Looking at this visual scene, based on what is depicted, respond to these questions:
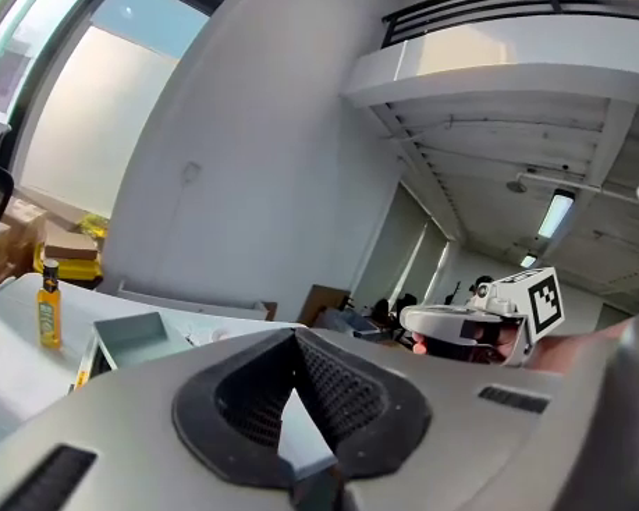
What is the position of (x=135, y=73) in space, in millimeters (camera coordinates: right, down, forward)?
(-1227, -1216, 778)

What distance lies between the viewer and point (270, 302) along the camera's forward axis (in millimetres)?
1800

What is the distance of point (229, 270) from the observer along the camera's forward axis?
1.445m

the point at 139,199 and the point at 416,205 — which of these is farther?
the point at 416,205

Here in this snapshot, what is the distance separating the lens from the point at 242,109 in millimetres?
1096

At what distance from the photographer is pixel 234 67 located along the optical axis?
3.100 ft

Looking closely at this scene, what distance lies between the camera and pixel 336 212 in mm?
1937

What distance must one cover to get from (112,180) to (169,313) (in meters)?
1.186

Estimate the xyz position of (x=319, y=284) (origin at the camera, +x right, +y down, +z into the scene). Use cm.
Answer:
(0.2, 29.4, 210.9)

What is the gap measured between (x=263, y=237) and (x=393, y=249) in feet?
7.856

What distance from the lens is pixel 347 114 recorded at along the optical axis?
163.6 centimetres

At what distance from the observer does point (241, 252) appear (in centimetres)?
146.4

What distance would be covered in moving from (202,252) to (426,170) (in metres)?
2.931

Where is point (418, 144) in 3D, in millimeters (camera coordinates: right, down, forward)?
(1243, -1325, 2264)

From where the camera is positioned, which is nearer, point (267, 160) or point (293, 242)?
point (267, 160)

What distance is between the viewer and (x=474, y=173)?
7.522 ft

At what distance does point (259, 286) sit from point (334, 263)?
0.824 metres

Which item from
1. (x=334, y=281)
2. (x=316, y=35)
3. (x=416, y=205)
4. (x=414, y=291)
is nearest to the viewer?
(x=316, y=35)

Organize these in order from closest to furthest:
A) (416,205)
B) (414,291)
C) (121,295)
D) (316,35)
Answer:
1. (121,295)
2. (316,35)
3. (416,205)
4. (414,291)

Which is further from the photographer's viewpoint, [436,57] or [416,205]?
[416,205]

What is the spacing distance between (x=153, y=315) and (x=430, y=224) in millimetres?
4495

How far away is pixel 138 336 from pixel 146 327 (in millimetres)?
26

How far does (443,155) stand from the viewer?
7.381 feet
